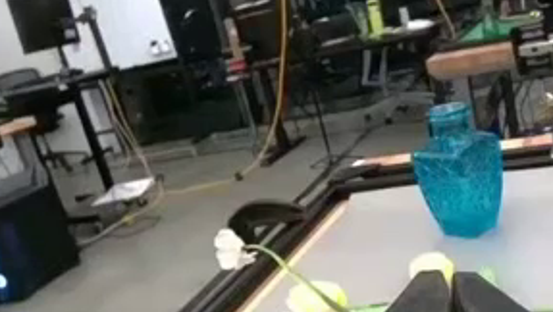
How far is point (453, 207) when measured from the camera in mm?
591

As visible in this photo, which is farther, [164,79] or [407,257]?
[164,79]

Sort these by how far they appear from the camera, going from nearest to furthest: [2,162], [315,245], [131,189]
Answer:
[315,245] → [2,162] → [131,189]

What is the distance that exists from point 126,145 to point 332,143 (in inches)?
73.35

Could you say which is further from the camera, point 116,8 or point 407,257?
point 116,8

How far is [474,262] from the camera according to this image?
530mm

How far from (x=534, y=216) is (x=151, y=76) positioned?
5.288 metres

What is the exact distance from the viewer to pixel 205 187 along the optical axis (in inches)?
181.99

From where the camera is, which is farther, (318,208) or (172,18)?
(172,18)

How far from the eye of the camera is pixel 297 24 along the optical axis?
4.528 metres

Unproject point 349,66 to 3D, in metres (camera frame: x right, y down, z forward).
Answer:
(0.585, -0.693, 4.884)

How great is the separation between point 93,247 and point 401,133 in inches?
84.64

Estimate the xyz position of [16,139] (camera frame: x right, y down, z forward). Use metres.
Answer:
(-1.415, -0.081, 3.792)

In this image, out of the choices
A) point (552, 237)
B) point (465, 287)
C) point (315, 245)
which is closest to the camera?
point (465, 287)

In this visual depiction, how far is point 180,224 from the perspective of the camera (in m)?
3.975

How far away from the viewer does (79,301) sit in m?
3.241

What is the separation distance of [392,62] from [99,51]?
2.058 meters

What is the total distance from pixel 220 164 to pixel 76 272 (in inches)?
64.05

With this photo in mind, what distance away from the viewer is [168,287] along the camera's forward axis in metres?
3.074

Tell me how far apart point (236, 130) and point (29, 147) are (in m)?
2.030

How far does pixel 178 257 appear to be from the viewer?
3.457 metres

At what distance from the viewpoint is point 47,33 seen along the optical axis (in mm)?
3949

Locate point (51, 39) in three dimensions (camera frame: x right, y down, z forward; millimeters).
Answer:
(-1278, -670, 3968)
